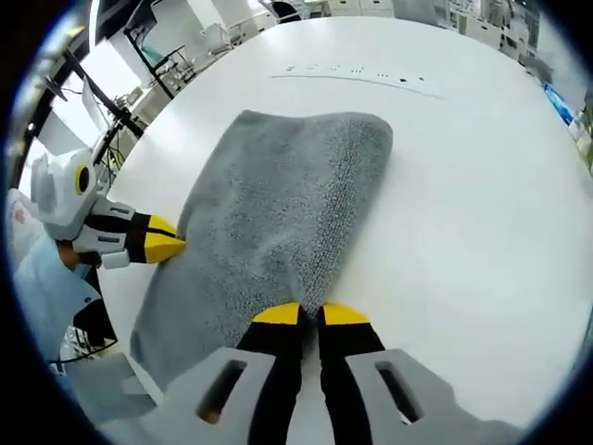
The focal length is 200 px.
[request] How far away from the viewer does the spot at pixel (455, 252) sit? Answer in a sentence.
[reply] The spot at pixel (455, 252) sits about 113 millimeters away.
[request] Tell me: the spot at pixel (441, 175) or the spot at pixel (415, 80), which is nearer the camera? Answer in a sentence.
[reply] The nearer one is the spot at pixel (441, 175).
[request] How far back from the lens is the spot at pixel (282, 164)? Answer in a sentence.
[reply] Its depth is about 164 millimeters.
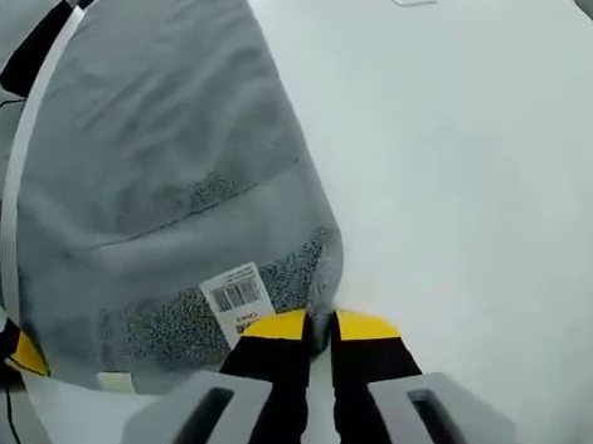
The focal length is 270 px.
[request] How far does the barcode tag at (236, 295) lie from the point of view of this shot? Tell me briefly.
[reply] 129 millimeters from the camera.
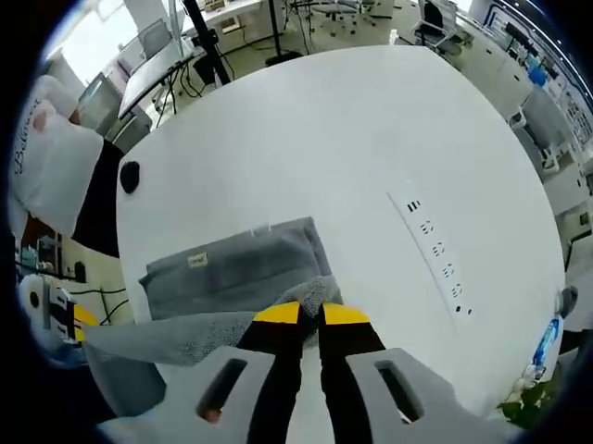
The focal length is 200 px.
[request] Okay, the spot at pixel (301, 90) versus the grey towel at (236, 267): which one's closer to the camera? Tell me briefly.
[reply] The grey towel at (236, 267), by the look of it.
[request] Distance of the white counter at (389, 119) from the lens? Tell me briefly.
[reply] About 332 millimeters from the camera.
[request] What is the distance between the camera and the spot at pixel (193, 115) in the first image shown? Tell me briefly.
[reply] Depth: 320 millimeters.
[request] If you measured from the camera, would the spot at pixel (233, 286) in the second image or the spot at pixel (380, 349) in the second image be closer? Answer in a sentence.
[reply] The spot at pixel (380, 349) in the second image sits closer.
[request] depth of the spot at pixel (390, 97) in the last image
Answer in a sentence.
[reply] It's 351 millimeters away.
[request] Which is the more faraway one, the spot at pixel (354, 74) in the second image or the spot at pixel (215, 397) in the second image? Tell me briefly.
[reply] Farther: the spot at pixel (354, 74) in the second image
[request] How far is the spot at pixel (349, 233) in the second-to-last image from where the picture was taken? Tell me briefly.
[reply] About 133 millimeters from the camera.
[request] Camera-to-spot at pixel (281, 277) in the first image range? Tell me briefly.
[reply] 122 millimeters.
